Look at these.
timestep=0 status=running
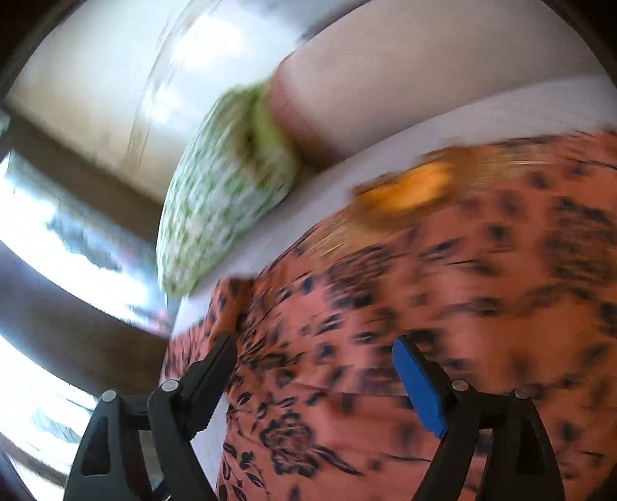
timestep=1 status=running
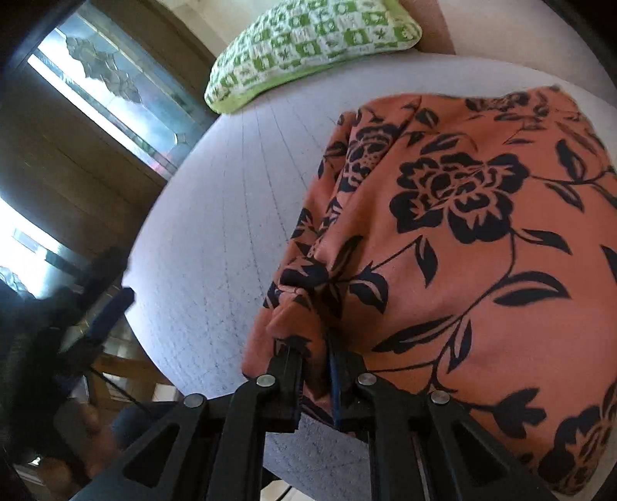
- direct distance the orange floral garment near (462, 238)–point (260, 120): 16.4 inches
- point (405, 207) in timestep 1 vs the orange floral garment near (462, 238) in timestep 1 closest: The orange floral garment near (462, 238) in timestep 1
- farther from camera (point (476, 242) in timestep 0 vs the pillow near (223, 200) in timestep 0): The pillow near (223, 200) in timestep 0
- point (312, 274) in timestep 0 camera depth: 12.0 inches
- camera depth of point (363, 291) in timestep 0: 9.1 inches
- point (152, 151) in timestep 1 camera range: 28.0 inches
